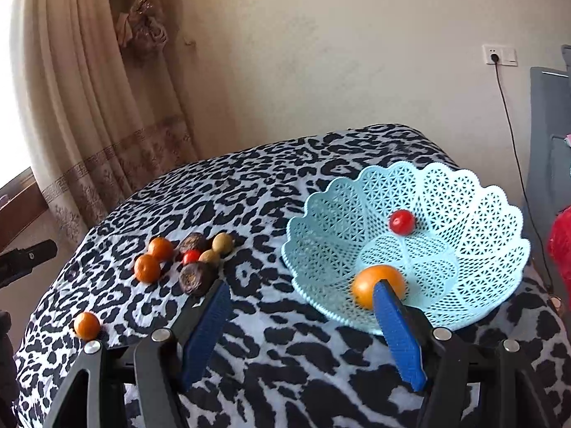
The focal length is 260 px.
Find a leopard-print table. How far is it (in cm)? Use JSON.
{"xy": [302, 362], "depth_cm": 17.7}
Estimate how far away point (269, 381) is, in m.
0.169
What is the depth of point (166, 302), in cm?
26.4
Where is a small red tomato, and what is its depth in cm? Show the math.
Pixel: (402, 221)
Endpoints: (400, 235), (403, 209)
Size in pixels = sqrt((403 - 400)^2 + (235 - 209)^2) = 26 px
Actual size: about 2.7 cm
Distance from the camera = focal length * actual size / size in pixels = 260 * 2.7 / 26 = 27.0 cm
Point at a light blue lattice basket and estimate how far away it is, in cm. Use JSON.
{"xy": [485, 213], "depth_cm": 20.6}
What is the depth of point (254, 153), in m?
0.598
